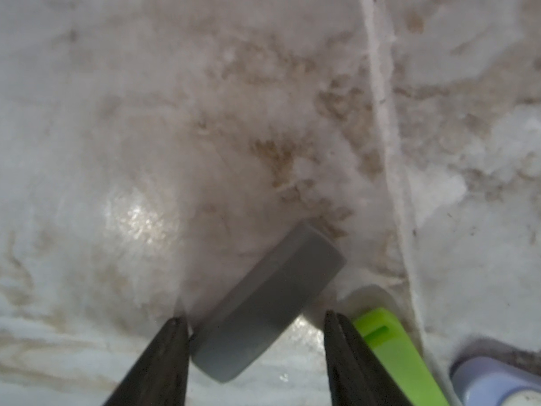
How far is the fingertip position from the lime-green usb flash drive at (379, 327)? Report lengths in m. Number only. 0.037
